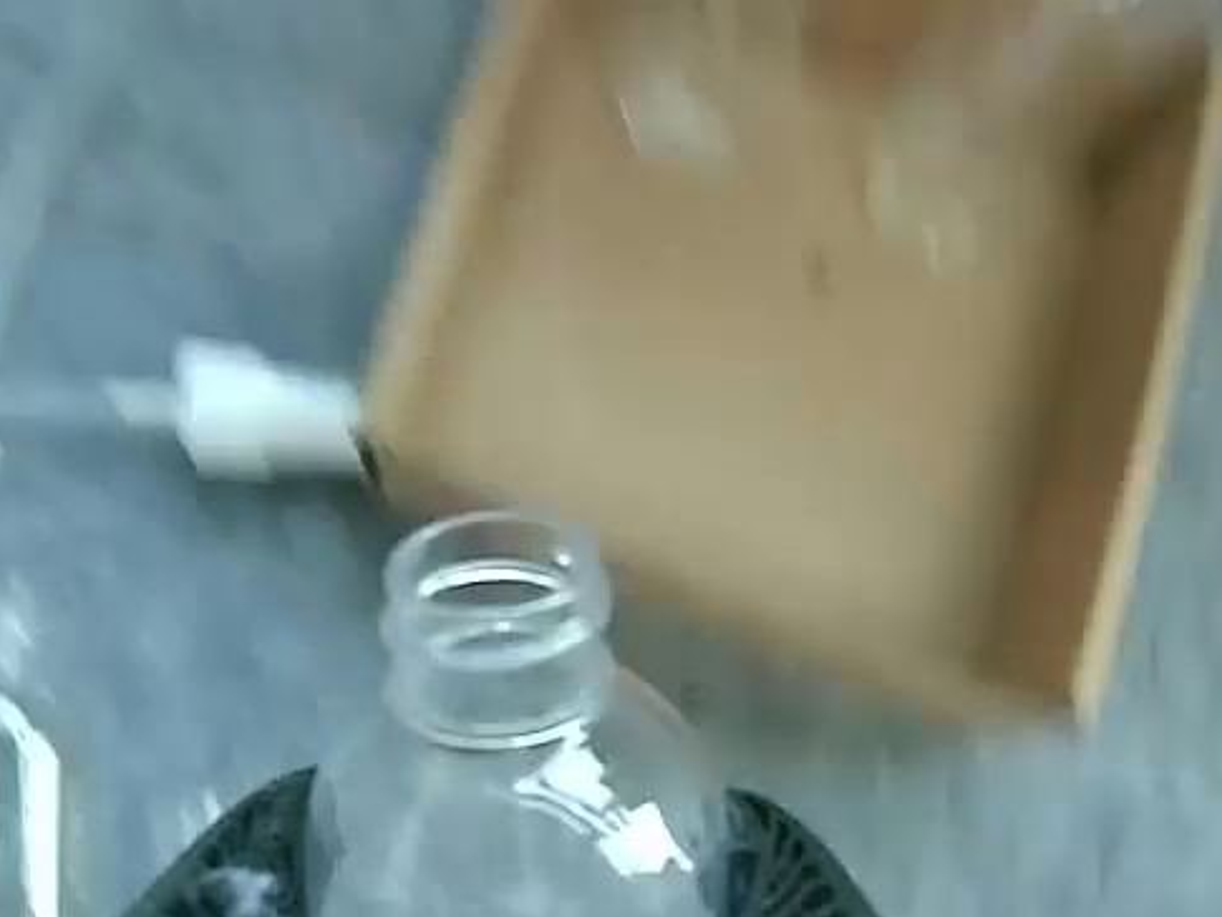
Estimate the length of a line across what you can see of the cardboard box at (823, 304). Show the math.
Actual size: about 16.1 cm
Endpoints: (420, 216), (1173, 381)
Size in the image = sqrt((1173 - 420)^2 + (381 - 216)^2) = 771 px
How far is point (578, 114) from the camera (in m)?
0.289
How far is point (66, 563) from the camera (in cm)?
25.8
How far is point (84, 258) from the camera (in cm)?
27.5
